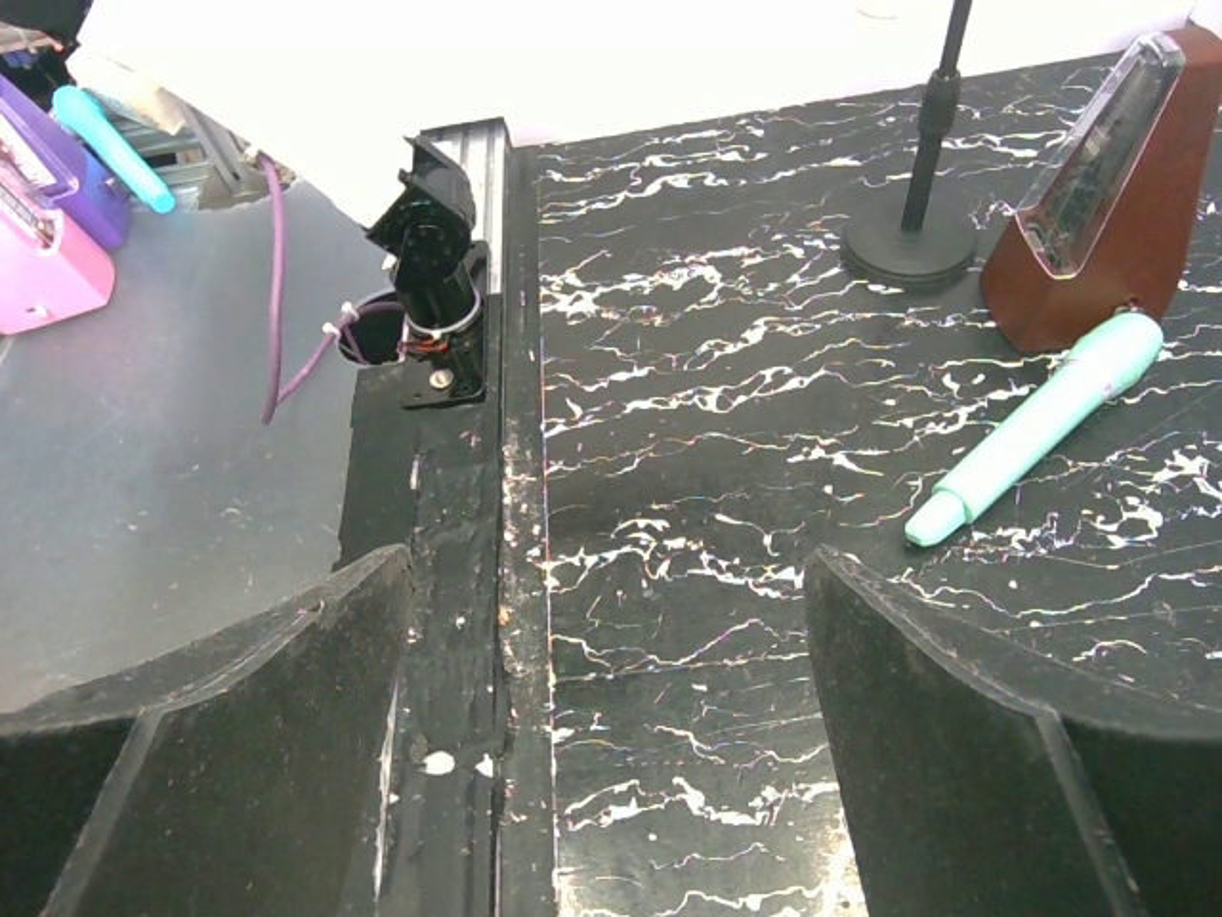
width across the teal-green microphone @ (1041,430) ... 3 cm
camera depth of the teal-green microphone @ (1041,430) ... 48 cm
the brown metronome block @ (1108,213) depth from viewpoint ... 47 cm
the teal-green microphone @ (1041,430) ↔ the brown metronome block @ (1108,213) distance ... 14 cm
